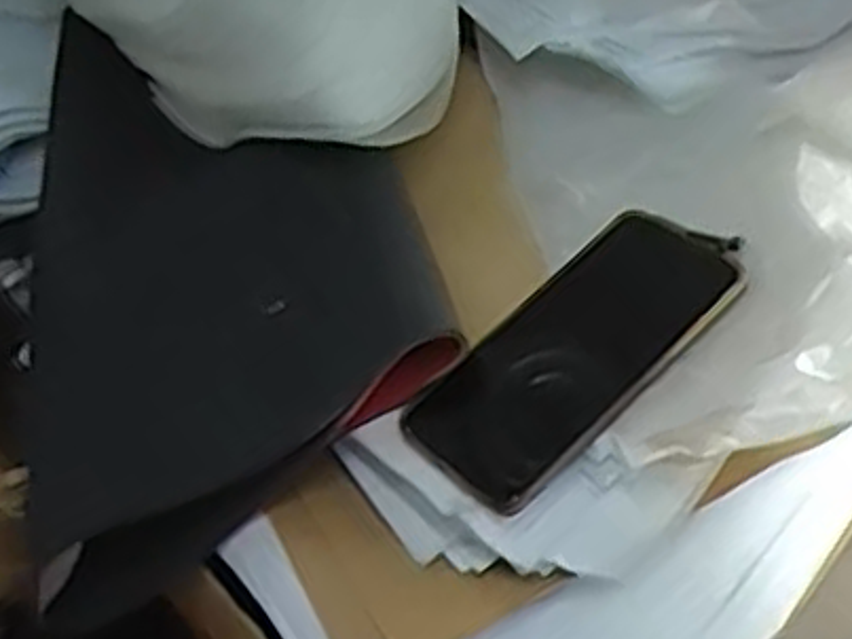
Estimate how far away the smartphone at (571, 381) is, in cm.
54.1
